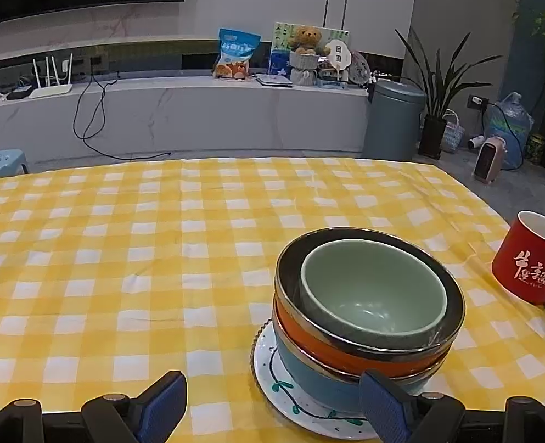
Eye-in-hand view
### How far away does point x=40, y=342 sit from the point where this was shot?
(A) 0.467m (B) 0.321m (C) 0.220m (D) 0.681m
B

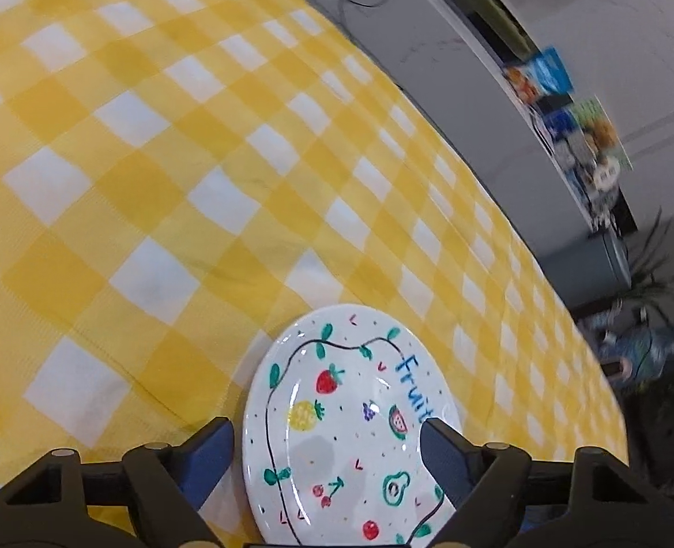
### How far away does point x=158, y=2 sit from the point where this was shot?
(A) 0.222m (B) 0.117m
A

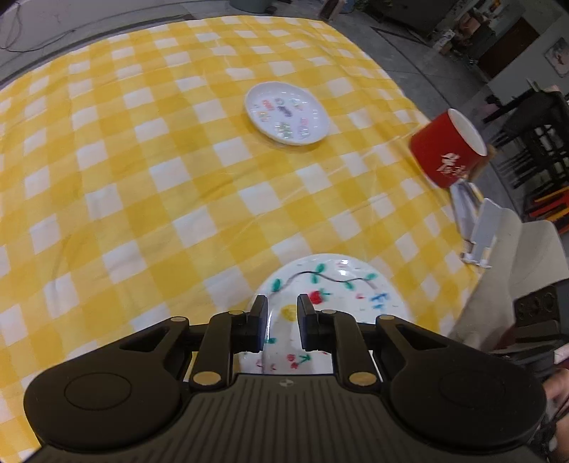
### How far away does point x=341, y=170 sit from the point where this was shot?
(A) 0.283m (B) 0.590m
A

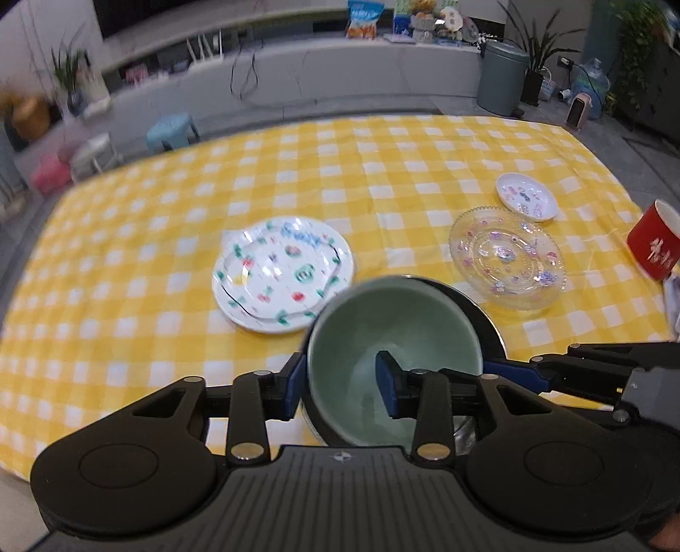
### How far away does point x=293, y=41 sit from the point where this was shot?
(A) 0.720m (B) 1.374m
B

